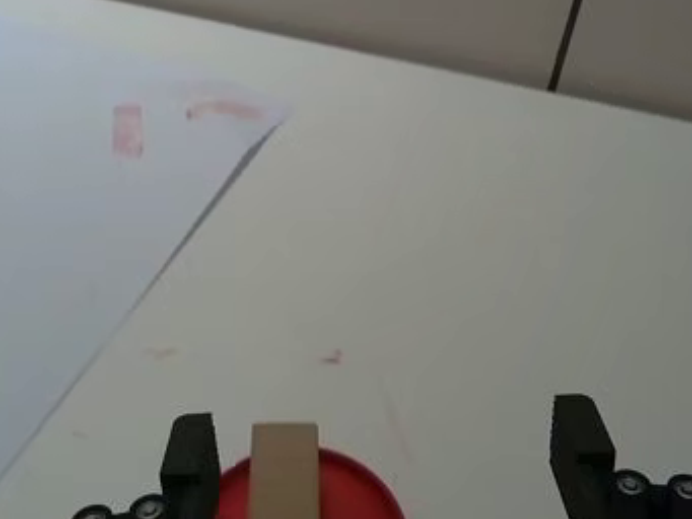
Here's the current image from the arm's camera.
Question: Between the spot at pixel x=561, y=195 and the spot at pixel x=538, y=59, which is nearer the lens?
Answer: the spot at pixel x=561, y=195

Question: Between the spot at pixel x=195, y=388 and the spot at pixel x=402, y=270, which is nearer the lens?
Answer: the spot at pixel x=195, y=388

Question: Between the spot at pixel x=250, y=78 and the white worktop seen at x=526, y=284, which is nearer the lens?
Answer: the white worktop seen at x=526, y=284

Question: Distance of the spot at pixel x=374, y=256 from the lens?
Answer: 344 millimetres from the camera.

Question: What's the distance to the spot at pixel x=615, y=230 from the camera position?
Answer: 372 millimetres.

